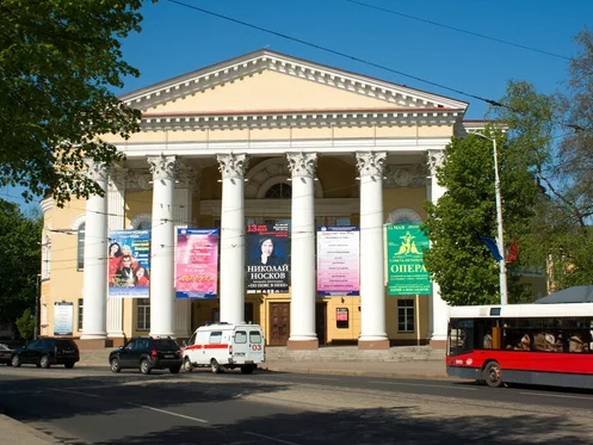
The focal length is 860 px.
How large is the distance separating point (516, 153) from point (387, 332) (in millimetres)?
20299

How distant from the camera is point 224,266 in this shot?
160ft

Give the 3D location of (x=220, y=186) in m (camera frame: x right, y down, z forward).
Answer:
(-5.20, -2.43, 58.67)

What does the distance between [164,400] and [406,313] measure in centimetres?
3317

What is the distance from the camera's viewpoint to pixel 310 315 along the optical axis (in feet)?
157

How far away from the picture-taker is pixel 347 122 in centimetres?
4928

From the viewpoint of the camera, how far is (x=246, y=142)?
49.8 metres

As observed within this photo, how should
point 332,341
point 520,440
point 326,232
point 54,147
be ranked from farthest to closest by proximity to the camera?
point 332,341, point 326,232, point 54,147, point 520,440

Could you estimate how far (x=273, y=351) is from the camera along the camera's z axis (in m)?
48.5

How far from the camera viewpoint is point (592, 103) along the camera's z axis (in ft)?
105

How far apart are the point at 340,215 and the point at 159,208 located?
43.1 ft

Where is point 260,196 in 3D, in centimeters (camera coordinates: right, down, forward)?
(-239, -175, 5759)

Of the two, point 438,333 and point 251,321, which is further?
point 251,321

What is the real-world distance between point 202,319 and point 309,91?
55.9 ft

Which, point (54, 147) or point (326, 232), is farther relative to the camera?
point (326, 232)

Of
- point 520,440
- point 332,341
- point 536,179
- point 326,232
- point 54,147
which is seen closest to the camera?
point 520,440

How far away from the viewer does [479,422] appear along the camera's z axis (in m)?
16.0

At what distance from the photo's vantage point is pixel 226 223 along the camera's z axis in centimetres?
4883

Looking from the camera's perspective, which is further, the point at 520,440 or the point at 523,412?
the point at 523,412

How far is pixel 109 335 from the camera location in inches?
2033

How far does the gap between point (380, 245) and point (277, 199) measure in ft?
38.1

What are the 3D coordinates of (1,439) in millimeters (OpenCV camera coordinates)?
(-4895, 3607, 14292)

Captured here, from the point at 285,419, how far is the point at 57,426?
15.0 ft
